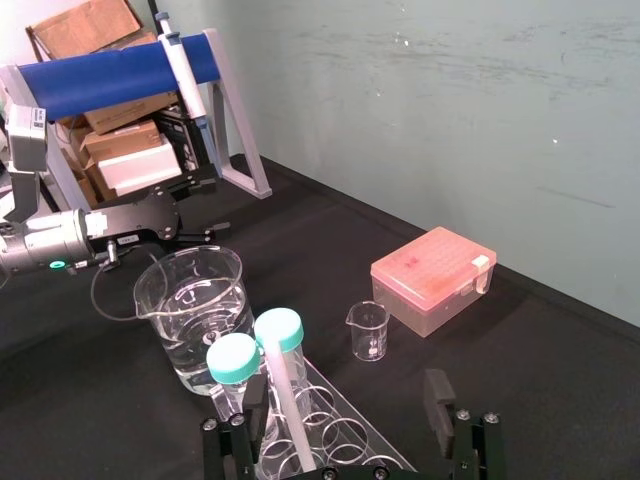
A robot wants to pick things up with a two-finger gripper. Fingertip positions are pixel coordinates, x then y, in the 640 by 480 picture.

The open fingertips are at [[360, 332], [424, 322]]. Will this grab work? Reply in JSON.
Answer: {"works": false, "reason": "finger_hits_object"}

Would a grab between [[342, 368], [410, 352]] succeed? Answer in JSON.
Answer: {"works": false, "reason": "slips"}

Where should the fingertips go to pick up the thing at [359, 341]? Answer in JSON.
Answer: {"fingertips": [[338, 336], [400, 334]]}

